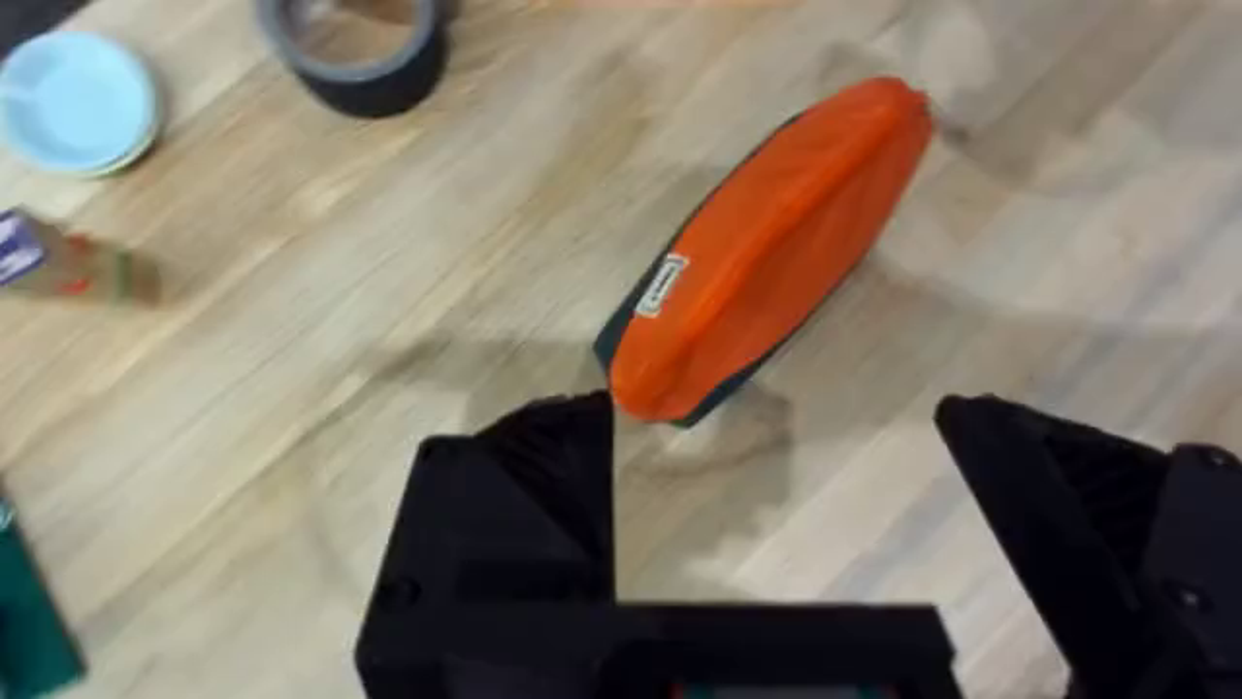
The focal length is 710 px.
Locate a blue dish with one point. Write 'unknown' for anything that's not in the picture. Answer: (x=80, y=101)
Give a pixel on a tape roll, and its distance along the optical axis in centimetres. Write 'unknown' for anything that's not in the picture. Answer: (x=359, y=47), 42.0 centimetres
